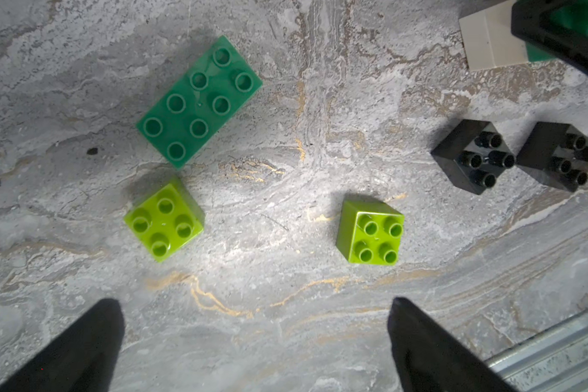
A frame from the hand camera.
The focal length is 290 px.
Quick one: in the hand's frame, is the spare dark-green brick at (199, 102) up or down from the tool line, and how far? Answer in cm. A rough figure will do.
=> 5 centimetres up.
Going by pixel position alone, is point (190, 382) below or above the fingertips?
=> Below.
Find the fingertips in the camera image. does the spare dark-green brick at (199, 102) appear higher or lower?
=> Higher.
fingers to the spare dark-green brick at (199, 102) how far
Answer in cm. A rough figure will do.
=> 10 centimetres.
